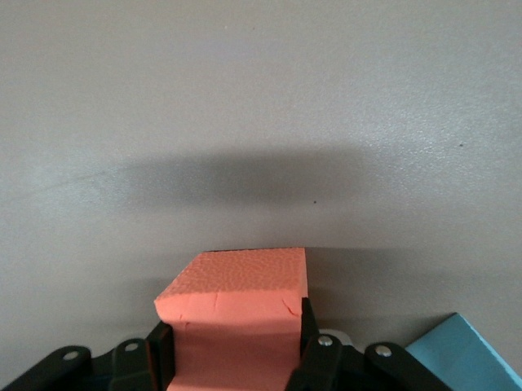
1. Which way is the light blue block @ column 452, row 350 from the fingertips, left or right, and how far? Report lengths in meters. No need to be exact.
Right 0.09 m
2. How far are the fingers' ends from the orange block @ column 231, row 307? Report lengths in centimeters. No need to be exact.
Roughly 5 cm
